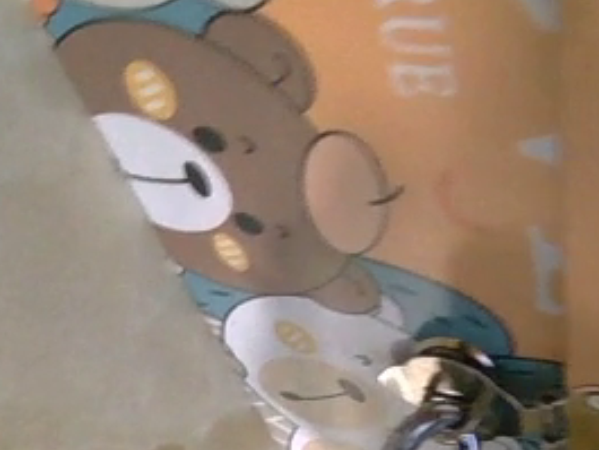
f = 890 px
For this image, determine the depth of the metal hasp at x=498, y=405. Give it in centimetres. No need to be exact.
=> Looks like 11 cm.
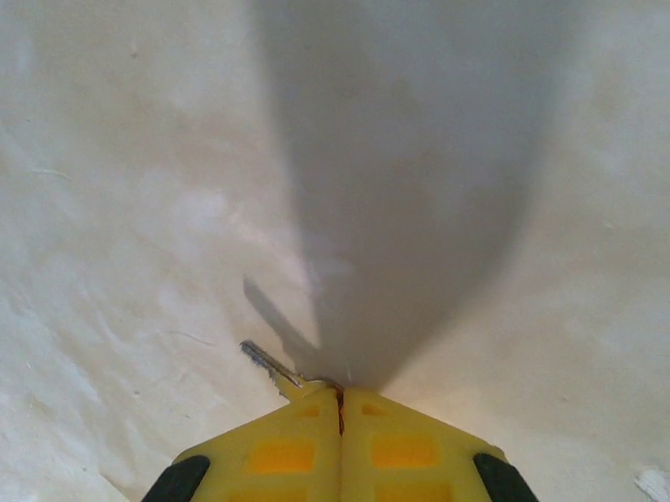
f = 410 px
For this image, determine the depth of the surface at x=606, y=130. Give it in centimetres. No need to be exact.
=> Looks like 7 cm.
